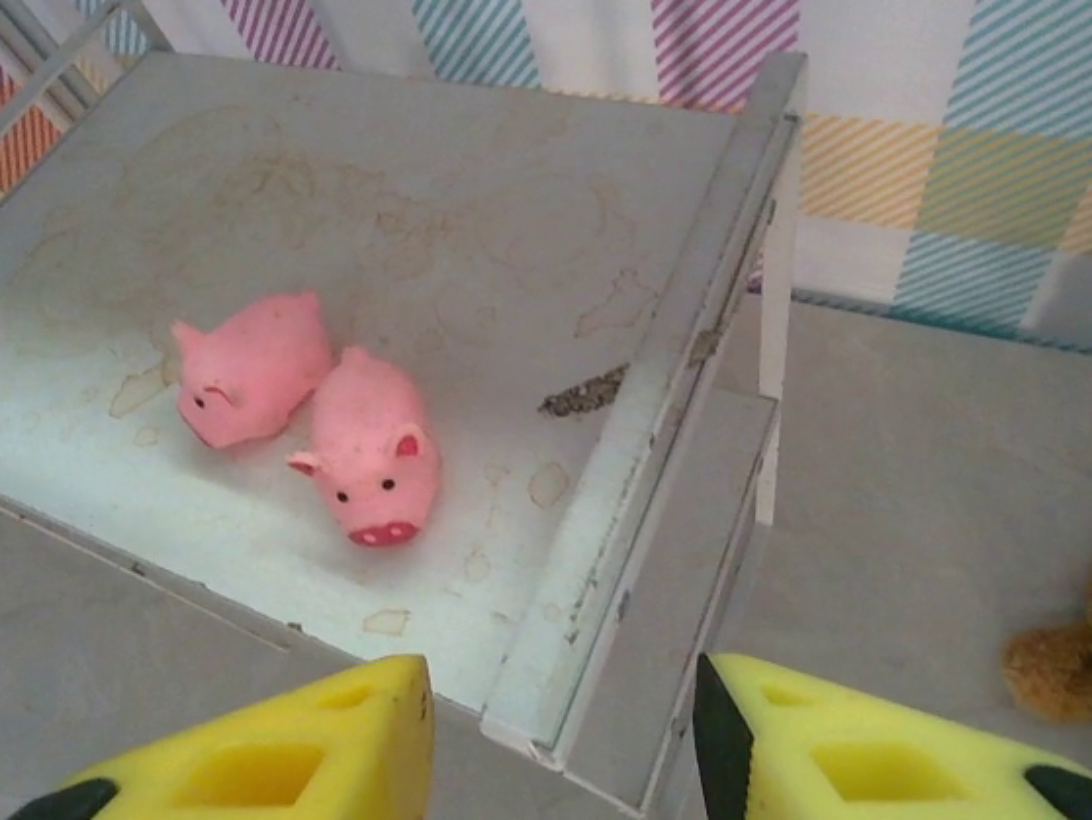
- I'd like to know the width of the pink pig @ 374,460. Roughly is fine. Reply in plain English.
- Roughly 32 mm.
